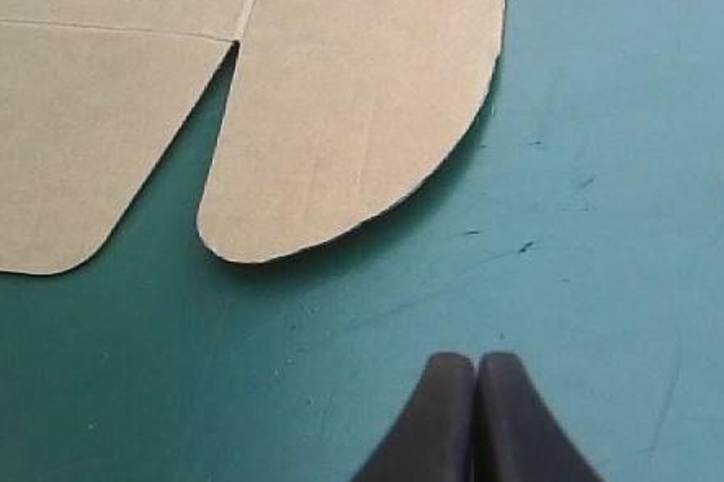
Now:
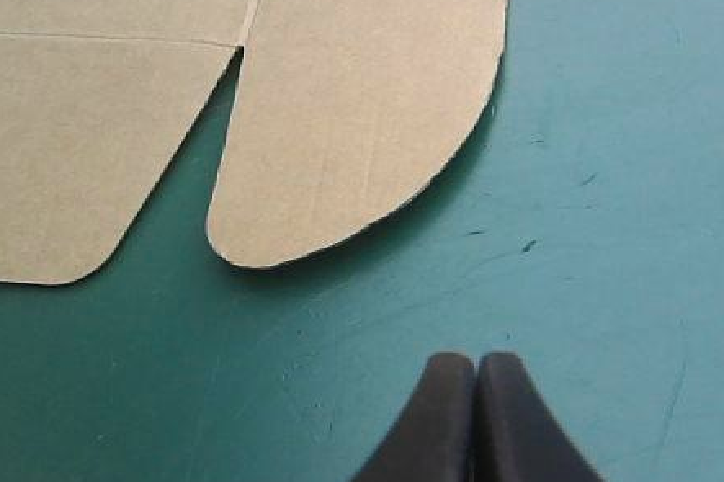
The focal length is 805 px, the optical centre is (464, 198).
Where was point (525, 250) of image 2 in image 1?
[522, 251]
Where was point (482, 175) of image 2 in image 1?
[479, 175]
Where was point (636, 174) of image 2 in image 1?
[633, 177]
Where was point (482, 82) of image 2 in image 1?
[479, 84]
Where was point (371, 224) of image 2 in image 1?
[363, 223]
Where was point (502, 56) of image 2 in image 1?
[499, 58]
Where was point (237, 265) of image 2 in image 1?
[228, 260]
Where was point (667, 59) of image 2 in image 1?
[665, 65]
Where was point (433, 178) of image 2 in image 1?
[427, 178]
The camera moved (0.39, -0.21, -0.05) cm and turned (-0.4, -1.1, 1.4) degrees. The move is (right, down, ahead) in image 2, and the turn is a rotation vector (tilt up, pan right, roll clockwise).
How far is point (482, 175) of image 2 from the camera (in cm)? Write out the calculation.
Same point in image 1: (479, 175)
Lens distortion: small
Corrected for the turn = (479, 175) rotated by (0.4, 1.1, -1.4) degrees = (494, 169)
Shift in x = 494 − 482 = 12 px
Pixels from centre = 494 − 464 = 30 px
Depth = (focal length × move right − pixels from centre × move ahead) ÷ shift = (805 × 0.39 − 30 × (-0.05)) ÷ 12 = (313.95 − (-1.5)) ÷ 12 = 315.45 ÷ 12 = 26.3 cm
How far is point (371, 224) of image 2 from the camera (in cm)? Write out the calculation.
Same point in image 1: (363, 223)
Lens distortion: small
Corrected for the turn = (363, 223) rotated by (0.4, 1.1, -1.4) degrees = (379, 220)
Shift in x = 379 − 371 = 8 px, too small to triangulate
Estimated depth ≈ 26.0 cm
